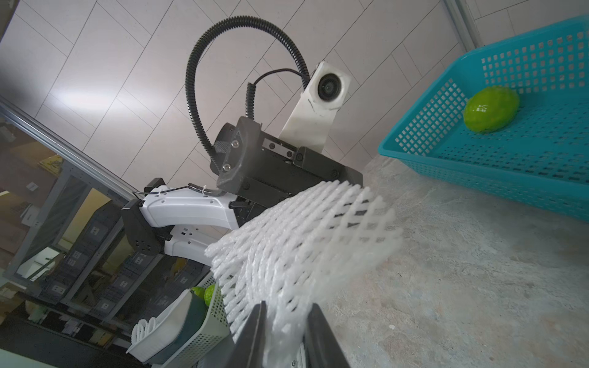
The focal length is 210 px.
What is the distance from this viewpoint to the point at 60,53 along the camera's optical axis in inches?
22.47

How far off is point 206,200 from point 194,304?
49.3 centimetres

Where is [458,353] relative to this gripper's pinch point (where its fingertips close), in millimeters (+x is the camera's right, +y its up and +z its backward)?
(221, -137, -167)

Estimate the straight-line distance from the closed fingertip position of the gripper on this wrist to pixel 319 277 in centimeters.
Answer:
2.1

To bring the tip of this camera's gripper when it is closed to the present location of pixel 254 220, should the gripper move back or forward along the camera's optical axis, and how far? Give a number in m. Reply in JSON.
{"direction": "forward", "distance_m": 0.051}

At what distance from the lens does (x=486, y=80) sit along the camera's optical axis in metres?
0.42

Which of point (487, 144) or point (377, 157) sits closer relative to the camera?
point (487, 144)

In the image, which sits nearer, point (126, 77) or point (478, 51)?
point (478, 51)

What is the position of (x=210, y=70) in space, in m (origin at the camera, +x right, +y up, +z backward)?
(-0.220, 0.341, -0.607)

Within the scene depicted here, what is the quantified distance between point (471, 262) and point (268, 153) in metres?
0.34

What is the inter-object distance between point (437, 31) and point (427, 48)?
42mm

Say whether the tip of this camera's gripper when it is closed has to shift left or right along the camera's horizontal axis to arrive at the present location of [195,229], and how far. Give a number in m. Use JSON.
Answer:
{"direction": "left", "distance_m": 0.198}

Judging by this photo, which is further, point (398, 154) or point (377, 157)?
point (377, 157)

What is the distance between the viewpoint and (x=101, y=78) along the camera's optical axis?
599mm

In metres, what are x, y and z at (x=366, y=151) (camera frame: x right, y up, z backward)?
(0.282, 0.141, -0.715)

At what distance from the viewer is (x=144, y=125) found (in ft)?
2.14

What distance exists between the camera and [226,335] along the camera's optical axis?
660mm

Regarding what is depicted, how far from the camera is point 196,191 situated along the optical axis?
1.234ft

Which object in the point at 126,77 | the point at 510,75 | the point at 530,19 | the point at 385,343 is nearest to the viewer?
the point at 385,343

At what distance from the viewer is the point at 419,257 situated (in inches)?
14.50

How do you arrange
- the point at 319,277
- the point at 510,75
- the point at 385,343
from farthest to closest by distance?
the point at 510,75 → the point at 385,343 → the point at 319,277

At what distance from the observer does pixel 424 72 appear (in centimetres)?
62.6

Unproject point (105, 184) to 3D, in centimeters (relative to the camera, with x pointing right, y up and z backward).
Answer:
(-60.7, 3.6, -69.5)

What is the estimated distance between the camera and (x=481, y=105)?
377mm

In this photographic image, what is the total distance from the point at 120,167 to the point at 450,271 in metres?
0.92

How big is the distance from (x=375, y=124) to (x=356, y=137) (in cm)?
6.9

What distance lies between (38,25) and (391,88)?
3.251 feet
